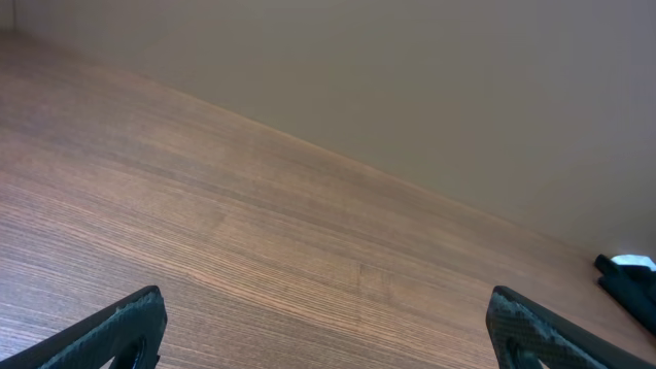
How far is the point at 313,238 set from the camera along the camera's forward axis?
0.398 meters

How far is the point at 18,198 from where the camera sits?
0.950 feet

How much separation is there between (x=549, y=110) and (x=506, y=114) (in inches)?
2.71

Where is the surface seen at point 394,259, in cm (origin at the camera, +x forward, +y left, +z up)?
(42.5, -8.5, -9.5)

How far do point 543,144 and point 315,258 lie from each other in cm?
47.5

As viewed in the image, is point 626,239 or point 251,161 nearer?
point 251,161

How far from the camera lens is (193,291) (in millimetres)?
279

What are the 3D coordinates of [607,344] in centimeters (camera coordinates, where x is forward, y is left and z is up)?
(6.3, -5.3, -3.0)

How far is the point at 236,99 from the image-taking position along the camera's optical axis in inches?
23.40

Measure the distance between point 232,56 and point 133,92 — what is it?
167 mm

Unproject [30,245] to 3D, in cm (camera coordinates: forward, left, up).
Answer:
(25.8, 23.2, -4.8)

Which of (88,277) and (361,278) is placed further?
(361,278)

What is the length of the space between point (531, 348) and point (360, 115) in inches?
21.14

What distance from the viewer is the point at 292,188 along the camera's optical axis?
47.2 cm

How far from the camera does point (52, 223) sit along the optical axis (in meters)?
0.283

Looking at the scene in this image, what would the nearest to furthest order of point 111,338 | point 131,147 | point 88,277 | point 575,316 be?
point 111,338 < point 88,277 < point 131,147 < point 575,316

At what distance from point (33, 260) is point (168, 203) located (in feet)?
0.401

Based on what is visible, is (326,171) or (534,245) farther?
(534,245)

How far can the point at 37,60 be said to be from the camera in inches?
19.79

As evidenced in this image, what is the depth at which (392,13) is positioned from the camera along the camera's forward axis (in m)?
0.499

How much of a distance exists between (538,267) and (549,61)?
0.333m

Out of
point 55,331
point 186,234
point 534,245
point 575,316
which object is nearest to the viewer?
point 55,331

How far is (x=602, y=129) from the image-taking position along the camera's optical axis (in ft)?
1.848
